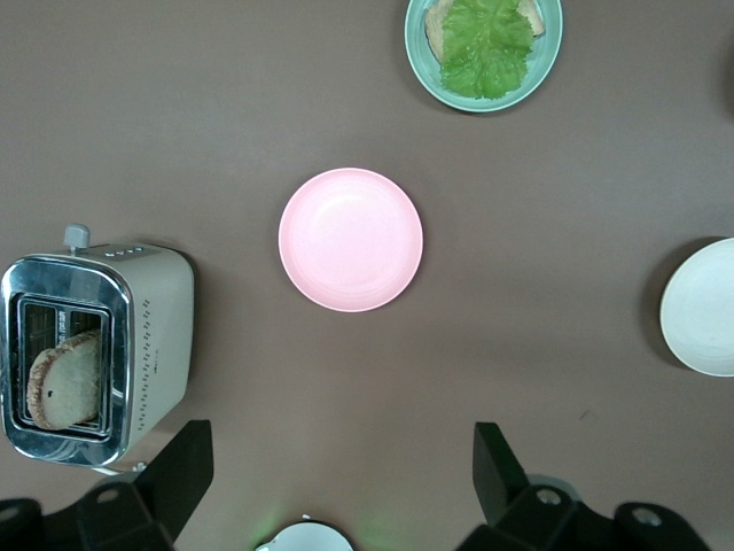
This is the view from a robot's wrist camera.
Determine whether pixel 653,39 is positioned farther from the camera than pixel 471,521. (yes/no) No.
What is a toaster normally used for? It is used to brown slices of bread with heat.
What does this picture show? It shows a view from above of a toaster holding a slice of bread, several plates, one of them with lettuce on bread, and dark gripper parts along the bottom edge.
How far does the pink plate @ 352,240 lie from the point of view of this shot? ~63 centimeters.
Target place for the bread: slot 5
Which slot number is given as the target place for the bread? Slot 5
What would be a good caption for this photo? A robot's view of a sandwich-making setup with a toaster and plates.
